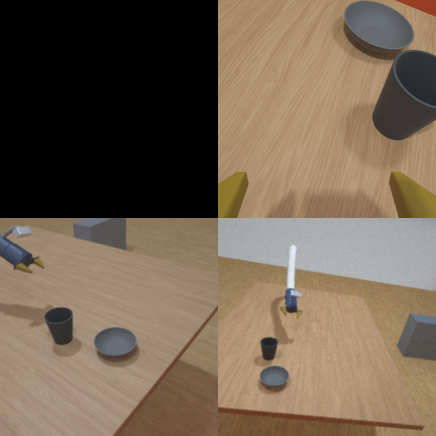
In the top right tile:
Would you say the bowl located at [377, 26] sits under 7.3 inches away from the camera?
no
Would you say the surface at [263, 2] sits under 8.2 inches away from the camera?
no
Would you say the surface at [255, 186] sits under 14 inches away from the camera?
yes
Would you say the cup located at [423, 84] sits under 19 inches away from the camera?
yes
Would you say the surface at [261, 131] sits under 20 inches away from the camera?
yes
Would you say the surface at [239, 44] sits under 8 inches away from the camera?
no
